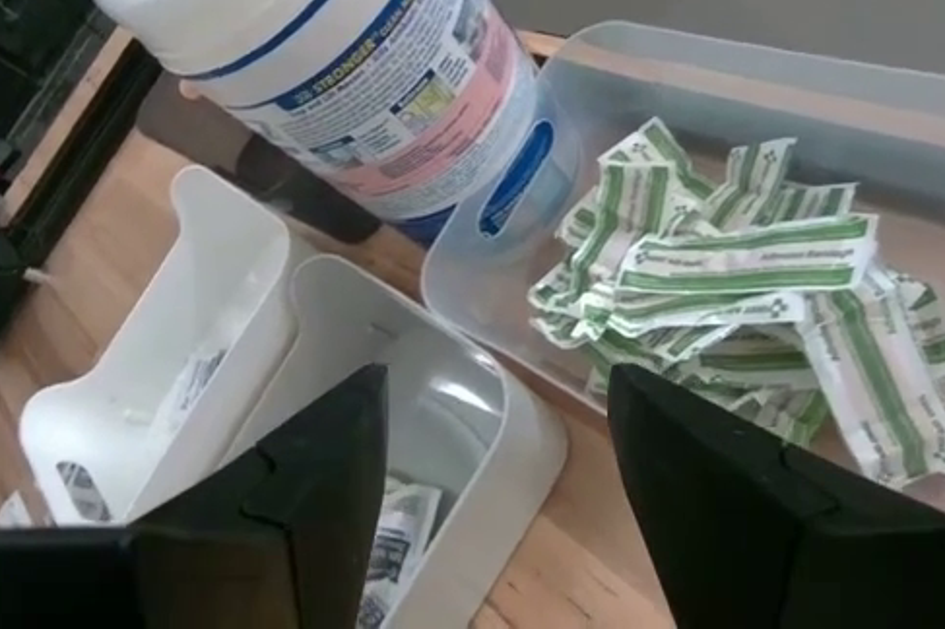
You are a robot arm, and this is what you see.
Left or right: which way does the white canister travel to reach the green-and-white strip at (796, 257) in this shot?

right

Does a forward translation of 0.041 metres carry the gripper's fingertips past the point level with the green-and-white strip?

no

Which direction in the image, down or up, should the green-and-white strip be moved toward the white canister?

up

